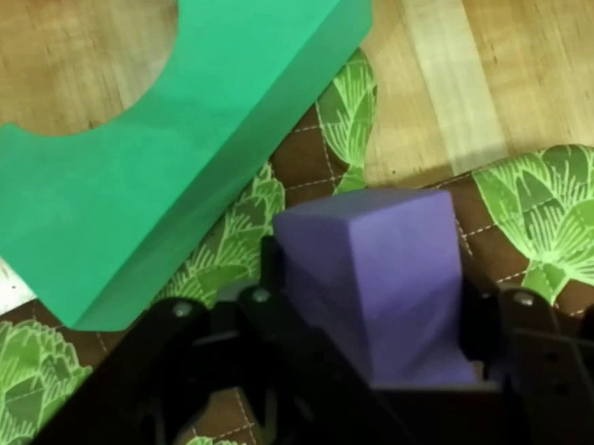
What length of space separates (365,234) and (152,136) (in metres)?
0.086

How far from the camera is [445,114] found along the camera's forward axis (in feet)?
0.743

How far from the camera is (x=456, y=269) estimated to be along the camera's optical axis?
13.5 cm

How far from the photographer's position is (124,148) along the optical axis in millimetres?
166

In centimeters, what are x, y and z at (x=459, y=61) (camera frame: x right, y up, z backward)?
(7.3, 7.2, -22.6)

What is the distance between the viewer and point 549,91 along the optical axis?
0.750 feet

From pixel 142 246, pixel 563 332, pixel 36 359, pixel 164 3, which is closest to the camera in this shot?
pixel 563 332

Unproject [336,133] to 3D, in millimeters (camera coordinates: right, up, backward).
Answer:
(16, 36, -203)

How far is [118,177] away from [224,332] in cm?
7.6

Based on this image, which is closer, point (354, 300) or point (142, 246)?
point (354, 300)

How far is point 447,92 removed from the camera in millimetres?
226

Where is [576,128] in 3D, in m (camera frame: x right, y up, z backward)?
(0.125, 0.042, -0.229)

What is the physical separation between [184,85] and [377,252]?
92 millimetres

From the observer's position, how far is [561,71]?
0.229 metres

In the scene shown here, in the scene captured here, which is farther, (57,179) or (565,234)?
(565,234)

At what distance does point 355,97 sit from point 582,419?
0.489 ft

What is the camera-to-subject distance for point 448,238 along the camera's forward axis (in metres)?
0.133

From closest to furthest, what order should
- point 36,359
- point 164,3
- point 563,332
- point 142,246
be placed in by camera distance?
1. point 563,332
2. point 142,246
3. point 36,359
4. point 164,3

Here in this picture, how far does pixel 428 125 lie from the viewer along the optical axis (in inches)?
8.90

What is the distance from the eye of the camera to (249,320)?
11.4cm

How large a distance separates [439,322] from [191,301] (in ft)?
0.215

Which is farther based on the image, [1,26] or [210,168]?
[1,26]

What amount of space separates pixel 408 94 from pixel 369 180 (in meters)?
0.042
